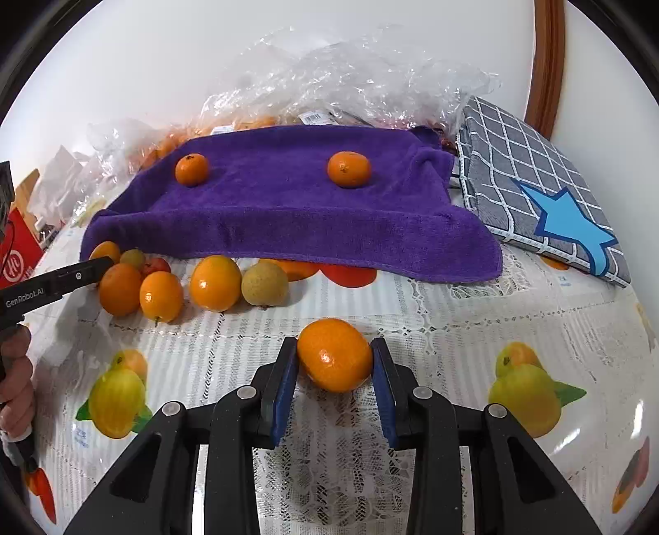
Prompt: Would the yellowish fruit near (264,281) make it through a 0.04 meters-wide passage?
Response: yep

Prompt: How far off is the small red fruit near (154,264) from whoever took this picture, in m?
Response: 0.153 meters

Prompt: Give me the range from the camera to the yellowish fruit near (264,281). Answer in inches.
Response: 5.5 inches

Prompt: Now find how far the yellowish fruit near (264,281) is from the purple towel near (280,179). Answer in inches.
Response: 6.1 inches

